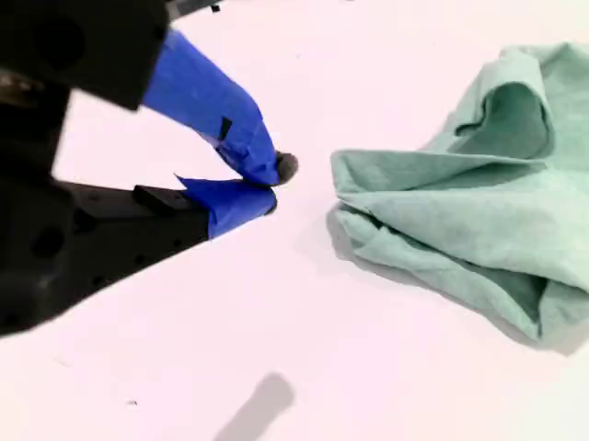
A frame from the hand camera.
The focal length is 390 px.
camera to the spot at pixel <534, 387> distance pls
I'd say 0.136m.
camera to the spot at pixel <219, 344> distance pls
I'd say 0.201m.
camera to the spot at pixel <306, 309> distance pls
I'd say 0.199m.
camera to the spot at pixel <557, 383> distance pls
I'd say 0.135m.
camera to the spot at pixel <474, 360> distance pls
I'd say 0.150m.
